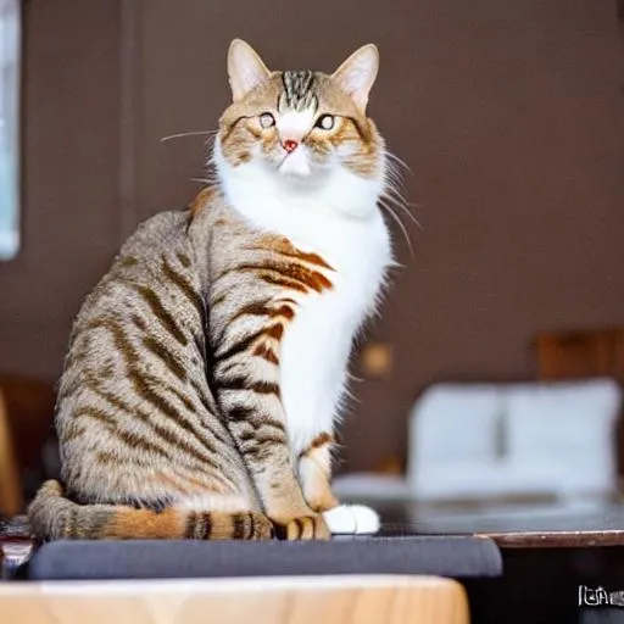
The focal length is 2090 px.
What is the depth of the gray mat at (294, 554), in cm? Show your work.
Edge pixels: (29, 560), (500, 554)
Physical size ≈ 28.3 cm
Size in the image = √((500 − 29)² + (560 − 554)²) = 471 px
Distance = focal length × physical size / size in the image = 2090 × 28.3 / 471 = 125.6 cm
